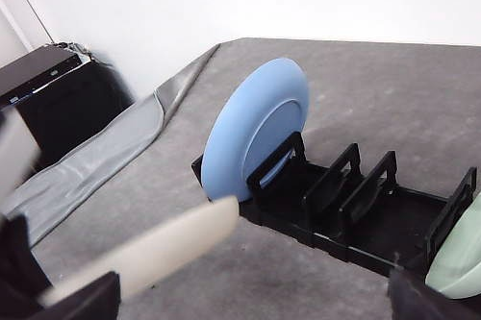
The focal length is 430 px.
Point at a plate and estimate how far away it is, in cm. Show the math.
Pixel: (265, 110)
Opposite edges: (206, 191), (300, 68)
Apparent span = √((300 - 206)² + (191 - 68)²) = 155 px
Actual span ≈ 18.3 cm
Distance from the camera = focal length × actual span / apparent span = 430 × 18.3 / 155 = 50.8 cm
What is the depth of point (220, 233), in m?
0.377
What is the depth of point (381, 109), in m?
0.680
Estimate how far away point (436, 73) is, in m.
0.703
